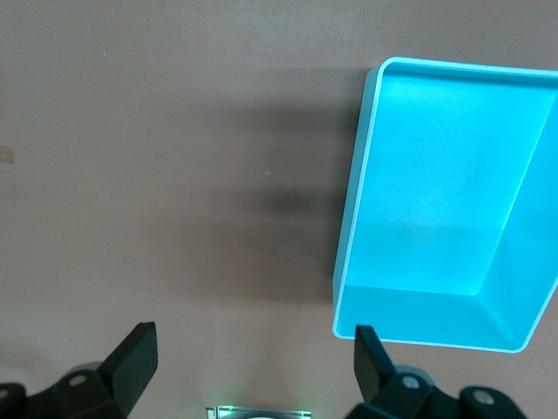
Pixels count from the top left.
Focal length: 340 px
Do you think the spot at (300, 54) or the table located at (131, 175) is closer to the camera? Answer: The spot at (300, 54)
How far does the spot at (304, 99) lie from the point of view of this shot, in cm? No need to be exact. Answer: 40 centimetres
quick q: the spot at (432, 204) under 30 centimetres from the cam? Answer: Nope
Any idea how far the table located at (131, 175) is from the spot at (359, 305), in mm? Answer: 357 millimetres
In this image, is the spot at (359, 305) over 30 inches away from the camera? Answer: Nope
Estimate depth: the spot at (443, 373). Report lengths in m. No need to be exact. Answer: 0.57 metres
